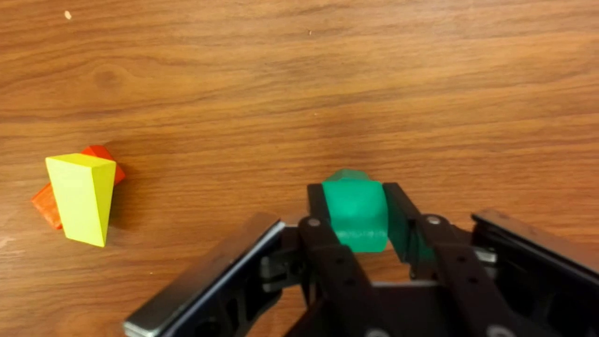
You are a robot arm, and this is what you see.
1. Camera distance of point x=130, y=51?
22.9cm.
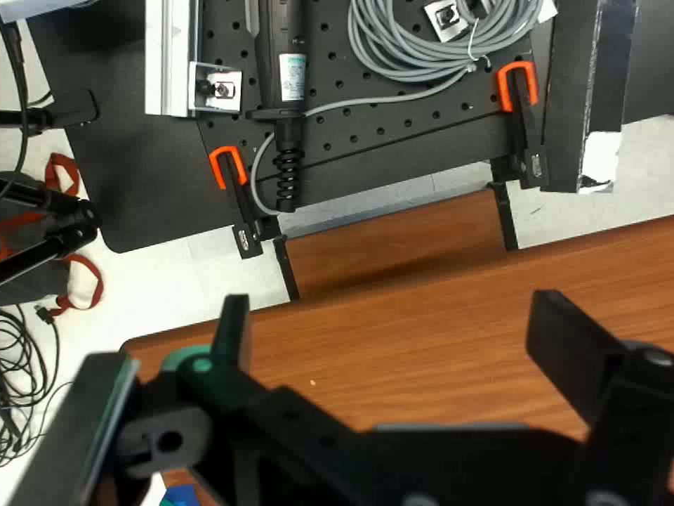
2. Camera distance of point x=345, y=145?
51.6cm.
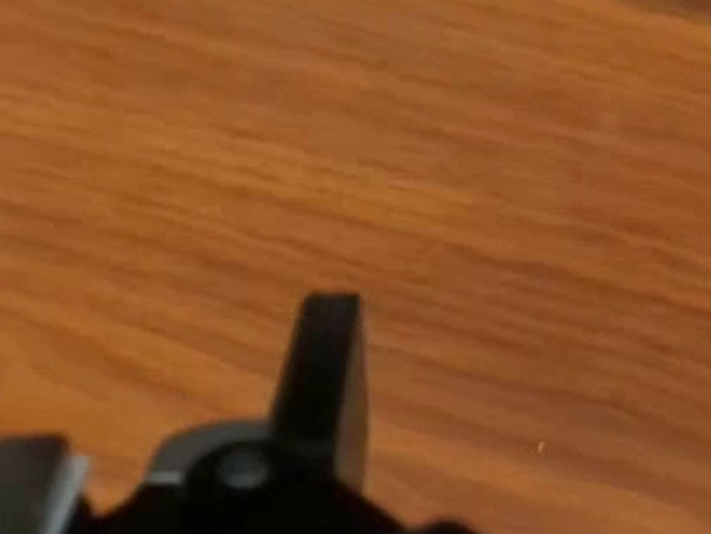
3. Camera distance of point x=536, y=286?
28.2cm.
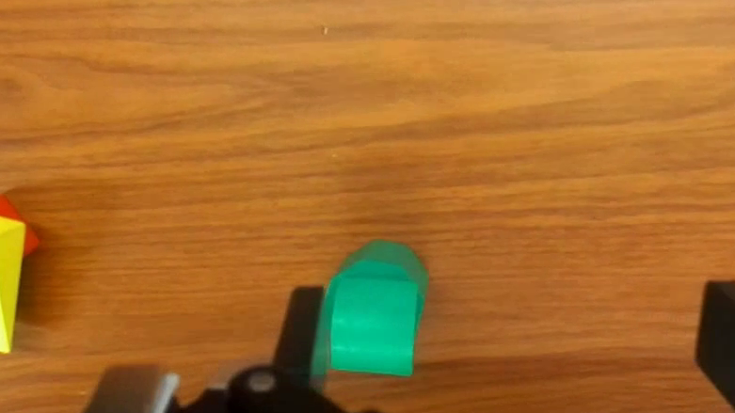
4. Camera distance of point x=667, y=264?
27.5cm.
